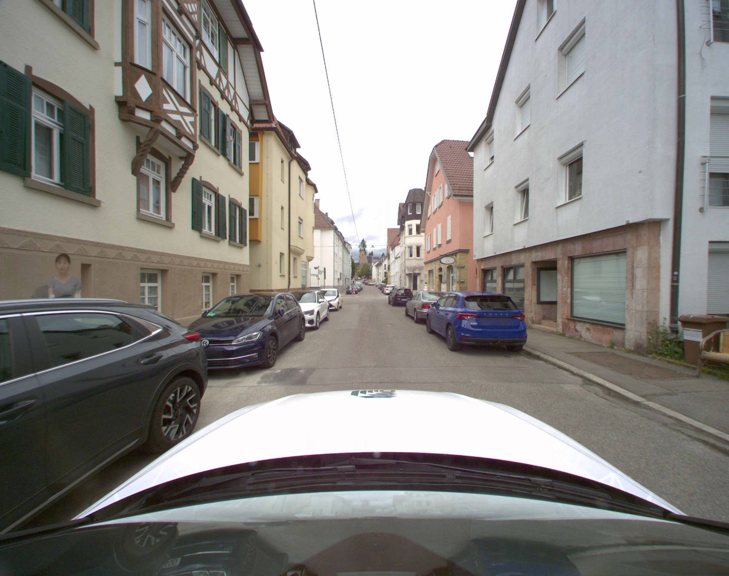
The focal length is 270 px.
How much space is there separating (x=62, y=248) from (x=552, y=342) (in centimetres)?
1087

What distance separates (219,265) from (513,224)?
11.4 m

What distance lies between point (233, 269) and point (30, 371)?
1041cm

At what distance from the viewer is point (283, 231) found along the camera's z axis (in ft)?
58.3

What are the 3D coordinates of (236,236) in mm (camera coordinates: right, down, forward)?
(-5769, -2153, 11827)

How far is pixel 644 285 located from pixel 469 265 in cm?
1191

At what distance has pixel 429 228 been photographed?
86.5ft

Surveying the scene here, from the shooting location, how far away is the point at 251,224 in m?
15.4

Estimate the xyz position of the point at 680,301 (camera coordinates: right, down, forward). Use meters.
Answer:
(6.34, 0.31, 5.56)

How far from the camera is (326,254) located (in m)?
41.4

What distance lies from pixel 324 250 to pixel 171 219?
33.8m

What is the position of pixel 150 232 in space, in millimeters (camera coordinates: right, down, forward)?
(-5690, -1382, 7082)

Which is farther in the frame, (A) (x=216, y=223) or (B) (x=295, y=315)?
(A) (x=216, y=223)

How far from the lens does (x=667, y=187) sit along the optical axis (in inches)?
218

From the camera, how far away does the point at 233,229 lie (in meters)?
11.3

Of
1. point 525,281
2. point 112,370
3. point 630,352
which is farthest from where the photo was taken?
point 525,281

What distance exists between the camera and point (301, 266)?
2250 centimetres

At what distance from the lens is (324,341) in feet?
25.9

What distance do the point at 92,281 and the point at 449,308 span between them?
26.2 ft

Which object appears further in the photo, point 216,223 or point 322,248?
point 322,248

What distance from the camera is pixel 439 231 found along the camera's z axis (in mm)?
21912

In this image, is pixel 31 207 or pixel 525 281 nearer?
pixel 31 207

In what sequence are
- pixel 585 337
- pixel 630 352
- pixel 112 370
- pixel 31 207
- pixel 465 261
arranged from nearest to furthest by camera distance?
pixel 112 370, pixel 31 207, pixel 630 352, pixel 585 337, pixel 465 261
